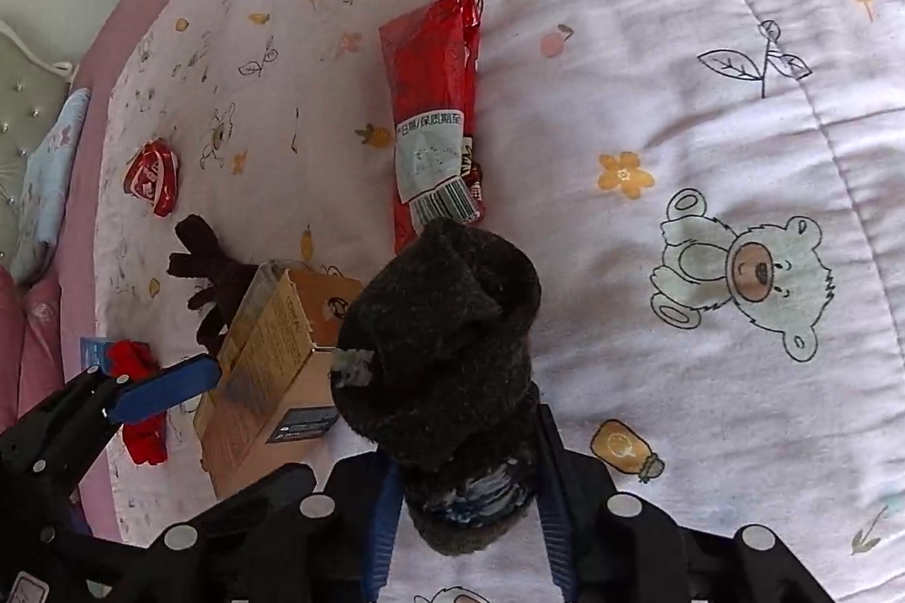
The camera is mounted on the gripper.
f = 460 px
Planning a pinch grasp: is the rolled dark grey sock narrower than the 90 millimetres finger gap? Reply YES or NO.
YES.
